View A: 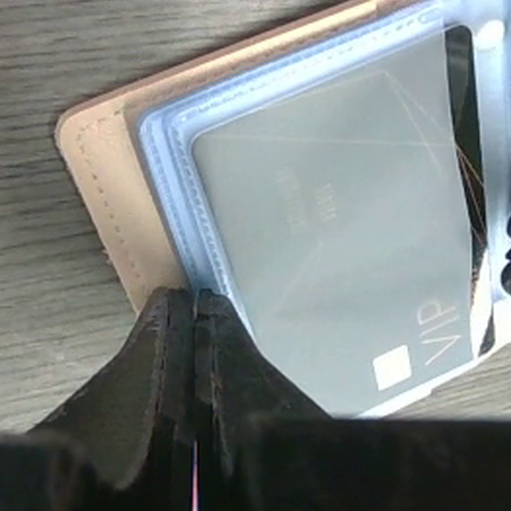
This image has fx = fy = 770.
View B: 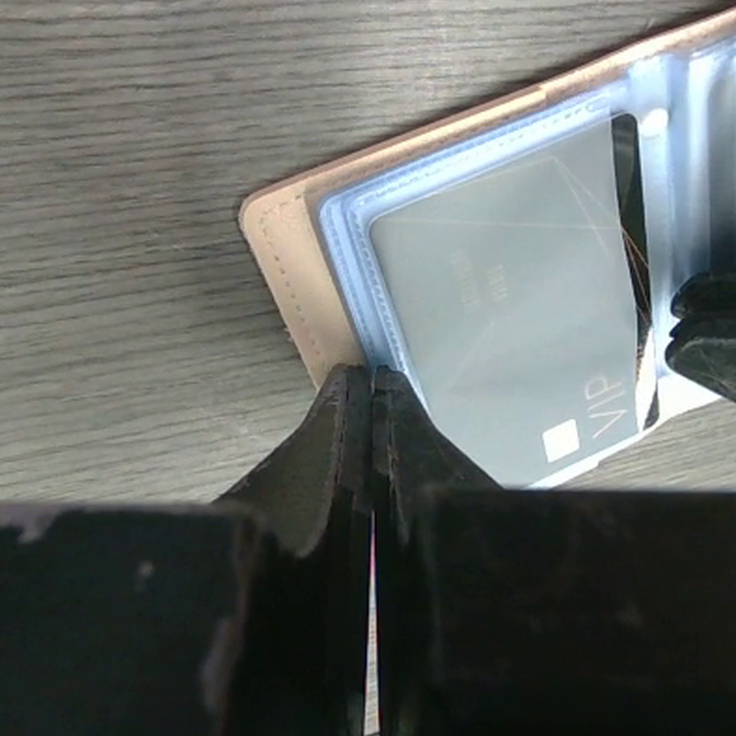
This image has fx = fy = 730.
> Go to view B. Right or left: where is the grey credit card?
Right.
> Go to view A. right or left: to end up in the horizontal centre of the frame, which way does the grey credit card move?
Left.
